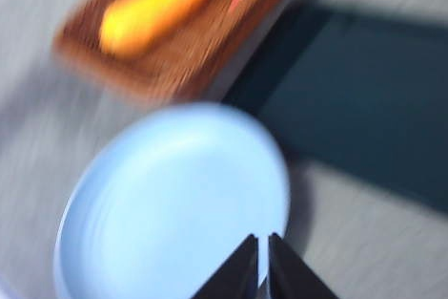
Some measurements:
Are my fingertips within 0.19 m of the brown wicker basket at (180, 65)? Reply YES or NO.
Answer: NO
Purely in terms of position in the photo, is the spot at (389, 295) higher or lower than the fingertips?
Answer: lower
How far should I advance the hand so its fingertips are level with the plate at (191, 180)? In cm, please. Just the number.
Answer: 23.5
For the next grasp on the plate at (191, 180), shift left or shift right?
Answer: left
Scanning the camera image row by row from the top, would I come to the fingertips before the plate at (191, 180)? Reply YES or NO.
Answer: NO
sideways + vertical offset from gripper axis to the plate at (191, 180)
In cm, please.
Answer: left: 6.2, down: 9.4
